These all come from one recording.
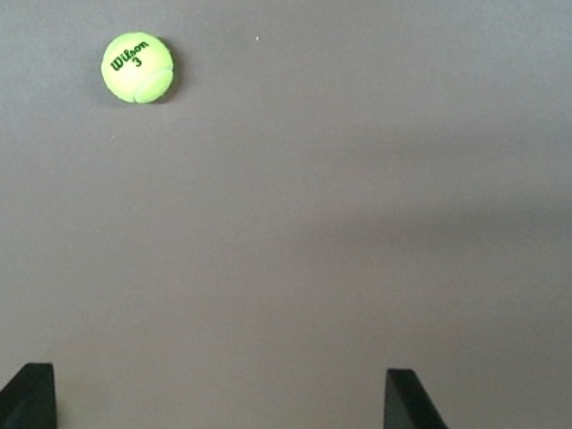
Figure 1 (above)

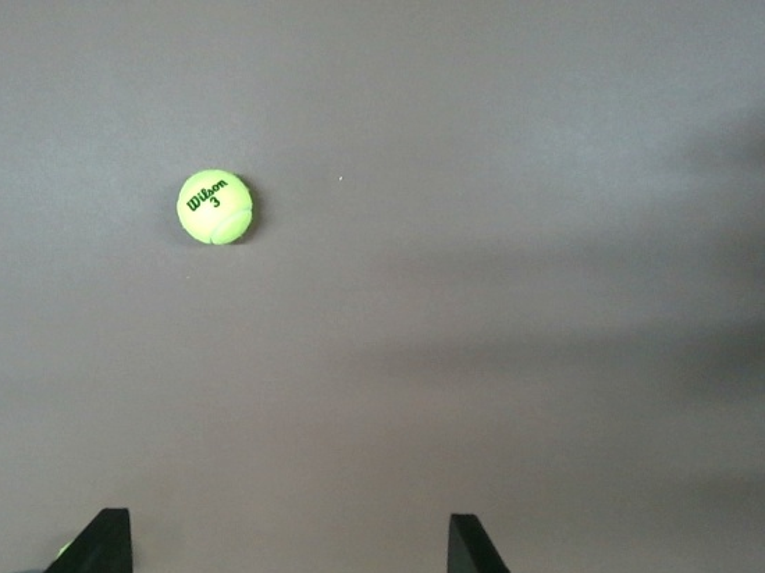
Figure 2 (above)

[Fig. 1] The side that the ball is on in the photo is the left.
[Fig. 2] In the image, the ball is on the left.
